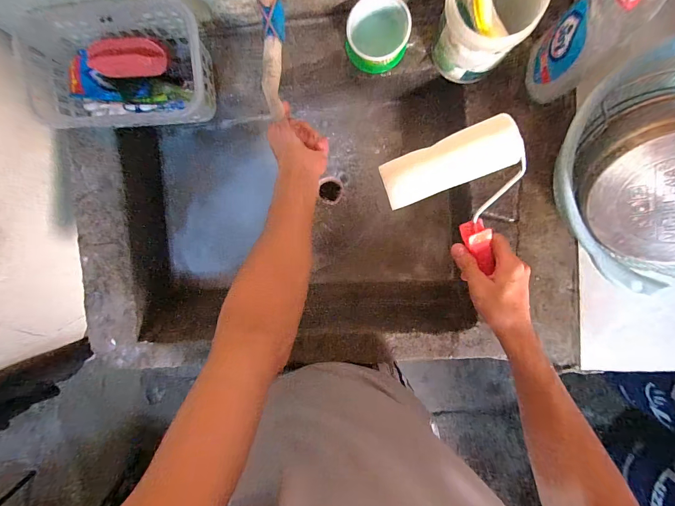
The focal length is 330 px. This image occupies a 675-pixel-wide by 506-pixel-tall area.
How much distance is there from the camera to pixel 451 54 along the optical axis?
1.581ft

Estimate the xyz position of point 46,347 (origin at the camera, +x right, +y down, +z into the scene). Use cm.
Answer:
(-79.6, 25.8, 85.9)

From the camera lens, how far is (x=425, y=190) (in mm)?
343

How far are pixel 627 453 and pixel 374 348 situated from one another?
1176mm

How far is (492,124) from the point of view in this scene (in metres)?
0.32

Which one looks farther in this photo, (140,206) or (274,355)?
(140,206)

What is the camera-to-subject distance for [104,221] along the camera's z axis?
23.49 inches

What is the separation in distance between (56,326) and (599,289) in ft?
4.03

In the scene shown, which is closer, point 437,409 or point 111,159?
point 111,159

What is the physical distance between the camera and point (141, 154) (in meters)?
0.65

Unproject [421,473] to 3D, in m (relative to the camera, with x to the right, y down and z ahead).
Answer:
(0.072, 0.190, 0.284)

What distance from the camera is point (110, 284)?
599 millimetres

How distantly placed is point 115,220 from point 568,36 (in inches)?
30.03

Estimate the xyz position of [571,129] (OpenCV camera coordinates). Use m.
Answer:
(0.302, -0.160, 0.436)

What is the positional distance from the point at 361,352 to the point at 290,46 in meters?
0.54

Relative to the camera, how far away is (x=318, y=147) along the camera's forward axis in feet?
1.61

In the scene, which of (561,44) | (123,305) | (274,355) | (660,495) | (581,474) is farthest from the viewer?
(660,495)

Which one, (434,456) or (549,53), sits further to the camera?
(549,53)

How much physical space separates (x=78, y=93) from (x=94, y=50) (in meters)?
0.08

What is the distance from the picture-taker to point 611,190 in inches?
15.86

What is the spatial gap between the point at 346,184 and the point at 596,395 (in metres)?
1.28

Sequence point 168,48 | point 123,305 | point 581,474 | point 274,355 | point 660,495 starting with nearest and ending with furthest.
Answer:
point 274,355, point 581,474, point 168,48, point 123,305, point 660,495

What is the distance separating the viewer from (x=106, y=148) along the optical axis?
0.58 m
